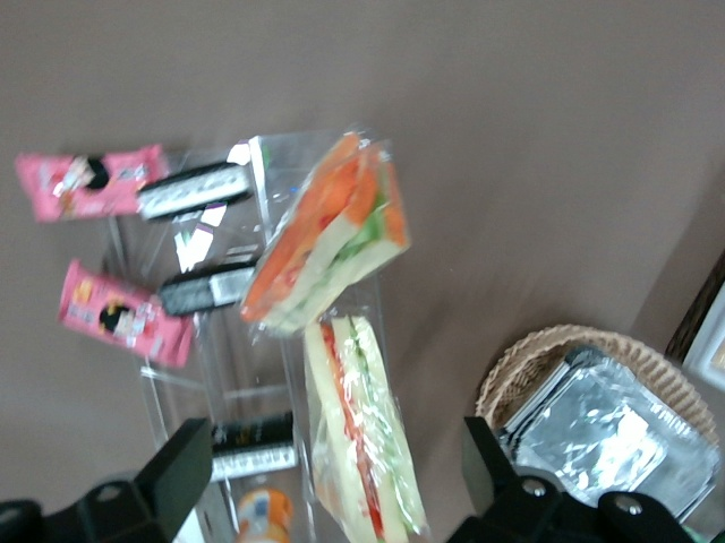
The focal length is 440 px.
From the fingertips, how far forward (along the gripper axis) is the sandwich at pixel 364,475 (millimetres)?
Only counting the approach direction, the sandwich at pixel 364,475 is forward of the fingertip plane by 97mm.
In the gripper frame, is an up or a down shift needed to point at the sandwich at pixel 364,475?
In the tool frame, the vertical direction toward the sandwich at pixel 364,475 is down.
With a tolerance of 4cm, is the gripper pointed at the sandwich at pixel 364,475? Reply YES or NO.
NO.
